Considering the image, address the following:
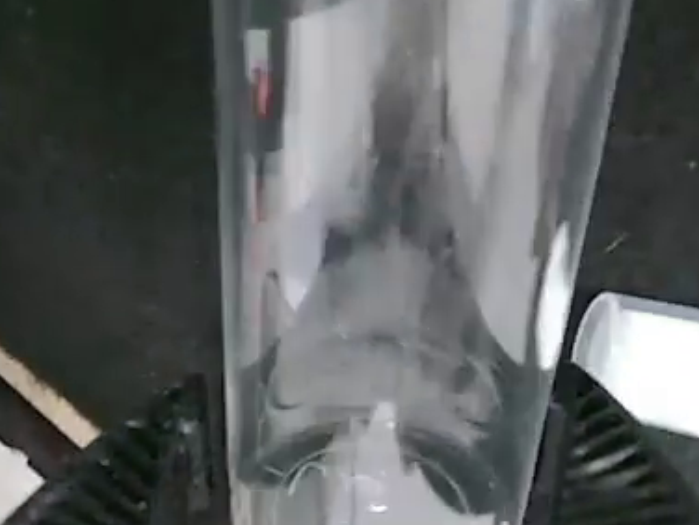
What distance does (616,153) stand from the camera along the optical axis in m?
0.12

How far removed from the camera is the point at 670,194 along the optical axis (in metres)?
0.12

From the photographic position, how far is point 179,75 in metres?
0.12

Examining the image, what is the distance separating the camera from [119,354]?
5.48 inches

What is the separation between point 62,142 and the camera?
125mm

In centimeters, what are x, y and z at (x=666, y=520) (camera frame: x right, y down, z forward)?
(3.5, 2.9, 9.5)

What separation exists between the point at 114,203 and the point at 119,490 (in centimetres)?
4.7

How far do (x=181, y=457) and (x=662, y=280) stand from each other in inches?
3.01

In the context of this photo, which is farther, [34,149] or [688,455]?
[688,455]

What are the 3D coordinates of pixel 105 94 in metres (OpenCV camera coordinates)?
(-0.035, -0.024, 0.122)

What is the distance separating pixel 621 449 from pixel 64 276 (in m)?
0.09

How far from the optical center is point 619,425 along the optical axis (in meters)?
0.11

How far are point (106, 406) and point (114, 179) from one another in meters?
0.04

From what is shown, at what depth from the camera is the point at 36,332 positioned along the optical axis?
0.451 ft

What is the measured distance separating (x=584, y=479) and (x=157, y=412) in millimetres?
56

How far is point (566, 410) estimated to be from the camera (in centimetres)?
11.7

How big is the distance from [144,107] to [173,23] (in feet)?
0.04

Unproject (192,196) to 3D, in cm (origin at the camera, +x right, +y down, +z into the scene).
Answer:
(-2.4, -1.0, 12.9)

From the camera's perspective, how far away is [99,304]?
135mm

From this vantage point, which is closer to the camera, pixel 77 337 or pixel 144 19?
pixel 144 19
